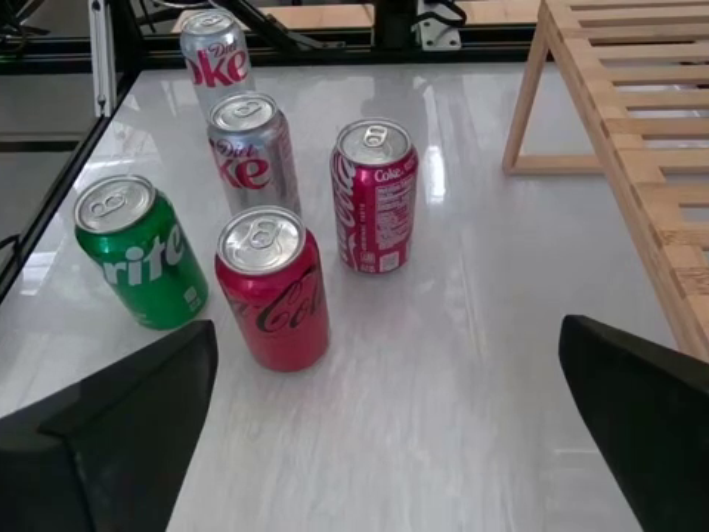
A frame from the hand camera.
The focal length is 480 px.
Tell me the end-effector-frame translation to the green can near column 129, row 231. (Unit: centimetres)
15.0 cm to the left, 3.3 cm down, 20.0 cm forward
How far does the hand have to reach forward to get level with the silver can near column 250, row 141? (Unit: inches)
11.0 in
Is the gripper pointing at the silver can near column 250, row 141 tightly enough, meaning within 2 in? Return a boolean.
False
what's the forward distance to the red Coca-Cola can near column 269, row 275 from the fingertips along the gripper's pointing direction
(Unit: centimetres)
16.2 cm
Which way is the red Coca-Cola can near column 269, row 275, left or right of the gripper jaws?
Left
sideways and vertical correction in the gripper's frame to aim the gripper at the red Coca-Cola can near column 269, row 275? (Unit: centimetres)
5.4 cm to the left, 4.8 cm down
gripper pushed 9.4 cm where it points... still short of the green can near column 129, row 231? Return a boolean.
True
